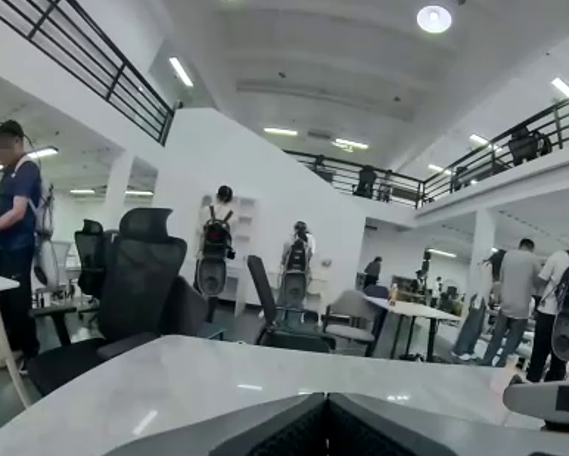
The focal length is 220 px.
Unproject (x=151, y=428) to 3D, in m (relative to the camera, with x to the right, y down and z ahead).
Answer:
(-0.212, 0.270, 0.222)

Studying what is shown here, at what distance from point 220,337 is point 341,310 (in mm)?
1126

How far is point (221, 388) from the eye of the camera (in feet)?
1.172

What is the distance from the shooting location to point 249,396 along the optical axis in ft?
1.117

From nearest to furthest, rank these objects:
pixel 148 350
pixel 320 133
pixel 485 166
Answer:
pixel 148 350 < pixel 485 166 < pixel 320 133

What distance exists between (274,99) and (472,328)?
7.010 meters

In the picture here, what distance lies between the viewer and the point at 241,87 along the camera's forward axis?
6.047 m

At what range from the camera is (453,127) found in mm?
4047

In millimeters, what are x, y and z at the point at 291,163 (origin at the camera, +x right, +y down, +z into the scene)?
(93, -1064, 3725)

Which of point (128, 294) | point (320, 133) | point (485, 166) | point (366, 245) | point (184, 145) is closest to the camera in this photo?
point (128, 294)

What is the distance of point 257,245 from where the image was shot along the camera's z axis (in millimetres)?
3526

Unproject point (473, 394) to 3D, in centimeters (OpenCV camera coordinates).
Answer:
(45.0, 37.9, 31.0)

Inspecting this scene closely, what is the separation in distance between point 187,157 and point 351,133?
4.892 metres

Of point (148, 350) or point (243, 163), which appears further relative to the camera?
point (243, 163)

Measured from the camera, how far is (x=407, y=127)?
222.86 inches

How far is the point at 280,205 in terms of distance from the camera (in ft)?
11.838

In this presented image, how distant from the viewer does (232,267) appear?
3.483 metres

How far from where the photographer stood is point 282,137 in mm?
7259

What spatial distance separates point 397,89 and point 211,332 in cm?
605.9

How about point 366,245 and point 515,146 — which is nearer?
point 515,146

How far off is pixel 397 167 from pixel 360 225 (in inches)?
157.20

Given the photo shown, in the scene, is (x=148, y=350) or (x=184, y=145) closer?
(x=148, y=350)

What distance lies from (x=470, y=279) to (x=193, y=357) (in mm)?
3468
